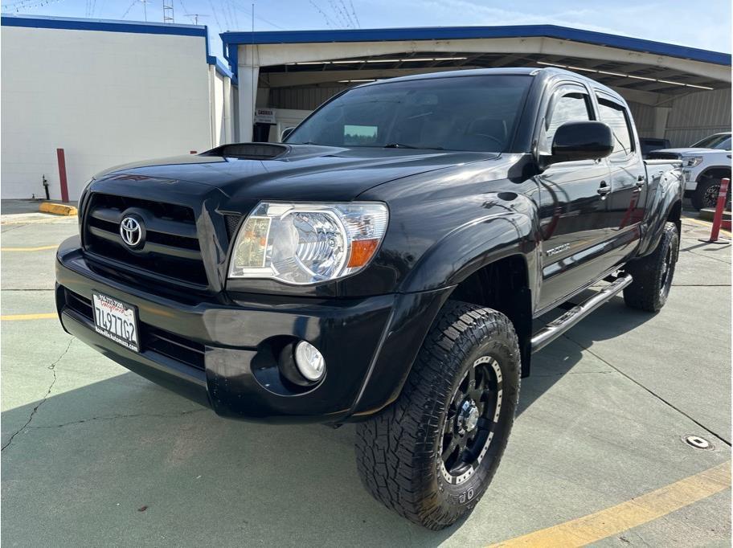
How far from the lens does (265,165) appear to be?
6.51 feet

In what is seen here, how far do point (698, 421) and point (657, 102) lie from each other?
26.5 metres

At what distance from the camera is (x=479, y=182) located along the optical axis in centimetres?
204

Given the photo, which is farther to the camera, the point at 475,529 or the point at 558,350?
the point at 558,350

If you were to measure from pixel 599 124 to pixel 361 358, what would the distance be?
1611 millimetres

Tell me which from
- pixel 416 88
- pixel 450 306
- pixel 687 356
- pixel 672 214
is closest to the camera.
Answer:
pixel 450 306

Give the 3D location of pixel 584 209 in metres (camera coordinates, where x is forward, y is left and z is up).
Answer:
(2.82, -1.18, 0.35)

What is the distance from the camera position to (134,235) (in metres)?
1.91

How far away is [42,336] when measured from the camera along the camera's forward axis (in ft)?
12.1

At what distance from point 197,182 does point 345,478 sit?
1.41 m

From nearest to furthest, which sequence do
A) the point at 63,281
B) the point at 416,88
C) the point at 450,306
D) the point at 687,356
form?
the point at 450,306 → the point at 63,281 → the point at 416,88 → the point at 687,356

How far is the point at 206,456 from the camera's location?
2.39 m

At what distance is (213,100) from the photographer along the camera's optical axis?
12094 millimetres

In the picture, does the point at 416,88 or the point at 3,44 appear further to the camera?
the point at 3,44

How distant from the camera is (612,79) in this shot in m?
21.8

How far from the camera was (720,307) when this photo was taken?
513 cm

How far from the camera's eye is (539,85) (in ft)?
8.80

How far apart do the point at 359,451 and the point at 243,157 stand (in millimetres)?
1311

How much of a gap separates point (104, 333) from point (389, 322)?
120cm

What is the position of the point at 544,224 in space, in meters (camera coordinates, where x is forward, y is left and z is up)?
(2.38, -0.81, 0.23)

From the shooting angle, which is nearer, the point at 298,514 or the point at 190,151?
the point at 298,514

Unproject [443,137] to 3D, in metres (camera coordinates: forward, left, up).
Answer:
(2.62, -0.39, 0.68)

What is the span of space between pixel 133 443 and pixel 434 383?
1586mm
